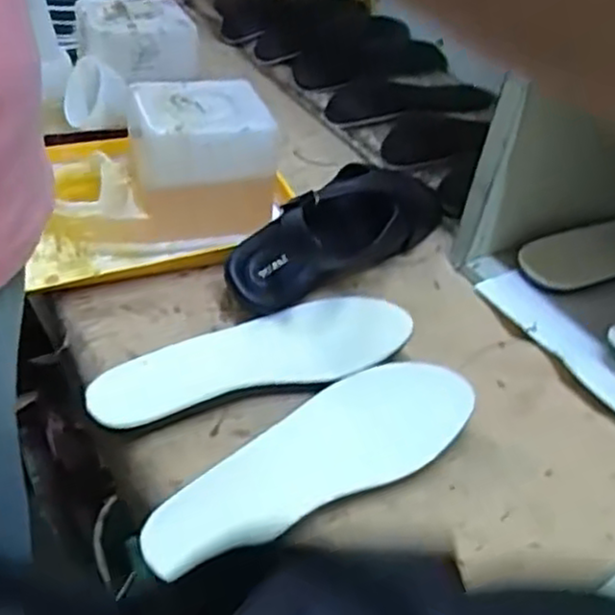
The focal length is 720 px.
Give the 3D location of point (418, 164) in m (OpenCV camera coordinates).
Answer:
(0.125, -0.160, 0.805)

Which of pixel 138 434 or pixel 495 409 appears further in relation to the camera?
pixel 495 409

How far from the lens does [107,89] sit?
27.84 inches

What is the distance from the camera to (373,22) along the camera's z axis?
3.632ft

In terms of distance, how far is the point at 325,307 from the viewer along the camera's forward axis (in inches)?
23.25

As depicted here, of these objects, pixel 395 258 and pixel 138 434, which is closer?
pixel 138 434

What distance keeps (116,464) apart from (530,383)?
0.321 meters

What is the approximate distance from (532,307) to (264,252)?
0.767ft

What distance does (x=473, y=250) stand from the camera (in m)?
0.658

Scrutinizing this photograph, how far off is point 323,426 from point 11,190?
10.02 inches

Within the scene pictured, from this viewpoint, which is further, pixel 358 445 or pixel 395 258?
pixel 395 258

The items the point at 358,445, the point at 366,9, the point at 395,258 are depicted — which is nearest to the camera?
the point at 358,445

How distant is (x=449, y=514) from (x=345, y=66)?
0.729 m

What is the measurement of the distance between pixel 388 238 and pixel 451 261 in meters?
0.093

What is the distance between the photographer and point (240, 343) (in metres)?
0.546

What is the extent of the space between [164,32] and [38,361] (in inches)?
24.06

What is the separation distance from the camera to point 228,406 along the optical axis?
51.7 cm

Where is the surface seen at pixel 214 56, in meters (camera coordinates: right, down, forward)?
(-0.137, -0.370, 1.050)

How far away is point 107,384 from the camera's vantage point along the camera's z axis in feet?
1.654

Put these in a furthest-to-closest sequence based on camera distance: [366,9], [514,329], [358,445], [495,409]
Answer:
1. [366,9]
2. [514,329]
3. [495,409]
4. [358,445]

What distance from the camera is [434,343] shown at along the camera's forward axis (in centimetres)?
58.6

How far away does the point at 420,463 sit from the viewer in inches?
18.83

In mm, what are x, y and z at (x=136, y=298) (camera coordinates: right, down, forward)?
(-142, -8, 597)
